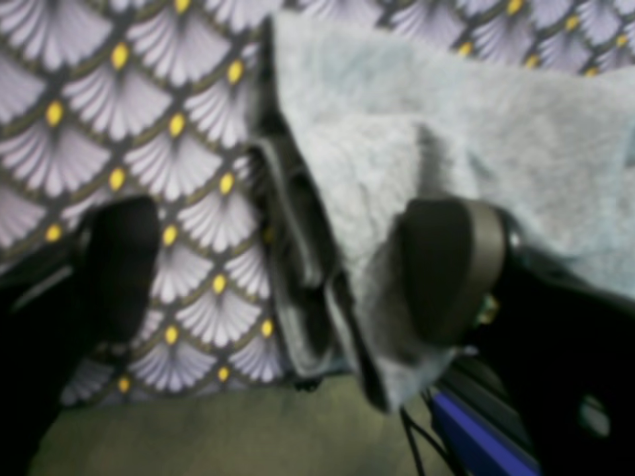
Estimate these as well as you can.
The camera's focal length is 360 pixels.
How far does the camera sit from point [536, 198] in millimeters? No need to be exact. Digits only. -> 133
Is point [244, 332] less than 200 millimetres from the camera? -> yes
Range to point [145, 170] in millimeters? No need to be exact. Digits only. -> 122
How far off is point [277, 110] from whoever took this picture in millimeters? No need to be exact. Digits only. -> 133
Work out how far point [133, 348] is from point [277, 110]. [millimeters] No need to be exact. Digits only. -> 104
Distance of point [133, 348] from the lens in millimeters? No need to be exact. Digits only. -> 130
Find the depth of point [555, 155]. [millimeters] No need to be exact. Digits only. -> 133
